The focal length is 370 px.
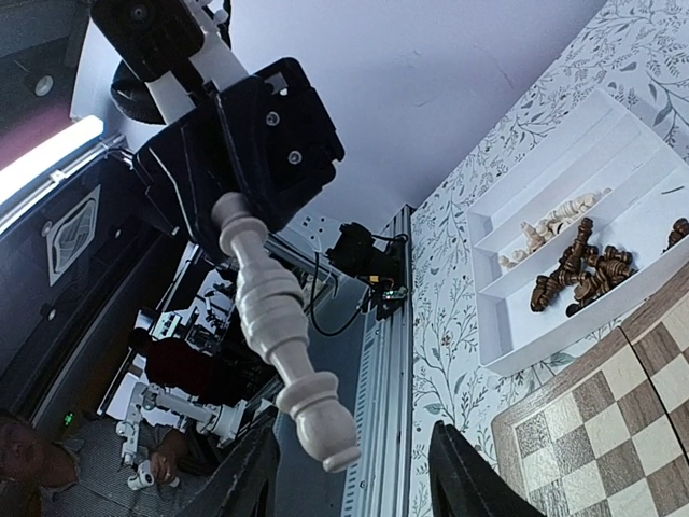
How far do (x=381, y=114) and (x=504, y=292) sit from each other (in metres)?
0.495

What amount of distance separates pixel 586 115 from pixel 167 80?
0.465 m

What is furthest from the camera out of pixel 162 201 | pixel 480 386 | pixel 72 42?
pixel 72 42

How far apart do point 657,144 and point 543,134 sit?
230mm

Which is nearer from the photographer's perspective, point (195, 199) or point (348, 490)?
point (195, 199)

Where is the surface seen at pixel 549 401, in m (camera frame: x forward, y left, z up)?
(0.249, -0.164, -0.117)

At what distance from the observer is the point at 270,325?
8.1 cm

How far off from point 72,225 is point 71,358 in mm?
1533

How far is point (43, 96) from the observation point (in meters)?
1.725

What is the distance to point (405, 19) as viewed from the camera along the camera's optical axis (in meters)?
0.605

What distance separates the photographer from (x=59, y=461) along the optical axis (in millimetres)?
601

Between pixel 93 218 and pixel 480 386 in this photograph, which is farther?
pixel 93 218

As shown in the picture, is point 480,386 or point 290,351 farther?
point 480,386

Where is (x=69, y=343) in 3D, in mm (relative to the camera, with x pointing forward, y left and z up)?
(3331, 3203, -1007)

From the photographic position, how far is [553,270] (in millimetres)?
347

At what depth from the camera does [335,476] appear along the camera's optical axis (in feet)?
1.621

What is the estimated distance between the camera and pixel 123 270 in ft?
14.104

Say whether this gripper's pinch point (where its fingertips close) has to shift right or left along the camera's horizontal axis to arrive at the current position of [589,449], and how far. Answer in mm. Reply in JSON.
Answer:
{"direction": "right", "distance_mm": 169}

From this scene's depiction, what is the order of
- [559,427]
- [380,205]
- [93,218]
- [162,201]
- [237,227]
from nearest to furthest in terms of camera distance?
[237,227]
[162,201]
[559,427]
[380,205]
[93,218]

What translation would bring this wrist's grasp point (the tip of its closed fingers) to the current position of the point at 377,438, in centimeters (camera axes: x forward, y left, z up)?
(37.3, -4.2, -20.1)

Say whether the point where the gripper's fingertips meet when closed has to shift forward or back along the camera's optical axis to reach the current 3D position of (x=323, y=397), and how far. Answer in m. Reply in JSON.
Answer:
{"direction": "back", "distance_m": 0.020}

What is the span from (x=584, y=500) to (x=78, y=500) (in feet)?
3.339

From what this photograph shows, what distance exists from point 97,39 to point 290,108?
87.3cm

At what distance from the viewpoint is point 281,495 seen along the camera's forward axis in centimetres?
60.2

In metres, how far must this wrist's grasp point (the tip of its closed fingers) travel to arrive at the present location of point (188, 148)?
0.121

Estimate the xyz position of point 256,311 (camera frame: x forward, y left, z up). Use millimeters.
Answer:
(83, 21, -13)

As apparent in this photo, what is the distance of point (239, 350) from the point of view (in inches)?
135.12
